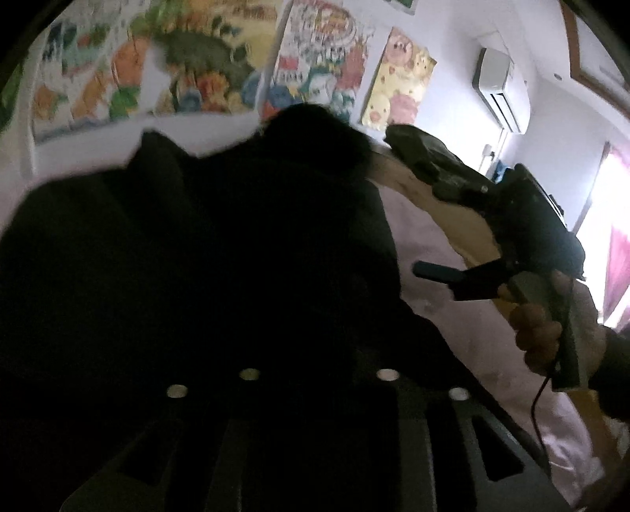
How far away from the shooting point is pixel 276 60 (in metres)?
0.378

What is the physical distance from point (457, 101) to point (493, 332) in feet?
3.269

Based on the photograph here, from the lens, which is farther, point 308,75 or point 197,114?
point 308,75

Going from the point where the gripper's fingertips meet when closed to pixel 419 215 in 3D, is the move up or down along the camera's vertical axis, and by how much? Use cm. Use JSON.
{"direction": "up", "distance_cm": 10.7}

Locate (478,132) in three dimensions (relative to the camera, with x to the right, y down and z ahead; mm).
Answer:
(850, -698, 910)

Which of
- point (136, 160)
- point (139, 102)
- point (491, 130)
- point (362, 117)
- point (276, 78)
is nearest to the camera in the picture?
point (136, 160)

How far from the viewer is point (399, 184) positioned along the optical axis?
1.431ft

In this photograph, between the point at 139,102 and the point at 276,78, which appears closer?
the point at 139,102

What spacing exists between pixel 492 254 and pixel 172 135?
61.8 cm

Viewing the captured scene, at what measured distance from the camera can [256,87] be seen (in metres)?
0.405

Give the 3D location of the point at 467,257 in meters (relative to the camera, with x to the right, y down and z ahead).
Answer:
(0.230, -0.013, 0.315)

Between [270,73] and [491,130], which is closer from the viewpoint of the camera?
[270,73]

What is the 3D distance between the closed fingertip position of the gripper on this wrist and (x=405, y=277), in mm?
157

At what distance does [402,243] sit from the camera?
0.276 m

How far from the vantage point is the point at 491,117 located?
2.914ft

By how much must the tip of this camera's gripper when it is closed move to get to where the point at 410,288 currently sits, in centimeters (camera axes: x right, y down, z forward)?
(10.1, -1.1, 11.2)

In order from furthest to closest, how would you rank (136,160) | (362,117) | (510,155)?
(510,155), (362,117), (136,160)

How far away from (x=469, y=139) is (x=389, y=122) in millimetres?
630

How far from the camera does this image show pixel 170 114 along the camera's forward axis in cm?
34.8

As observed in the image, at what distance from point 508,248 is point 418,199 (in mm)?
258

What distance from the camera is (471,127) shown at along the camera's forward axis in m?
0.854

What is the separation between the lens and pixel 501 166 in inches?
44.51

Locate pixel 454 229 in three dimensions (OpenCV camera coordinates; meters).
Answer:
(0.229, -0.060, 0.350)

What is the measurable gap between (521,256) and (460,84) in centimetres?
98.5

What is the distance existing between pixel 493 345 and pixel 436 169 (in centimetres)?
30.8

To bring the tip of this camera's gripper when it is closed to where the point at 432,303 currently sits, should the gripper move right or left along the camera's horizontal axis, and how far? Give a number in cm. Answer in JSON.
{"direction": "right", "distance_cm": 12.4}

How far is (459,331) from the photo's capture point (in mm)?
211
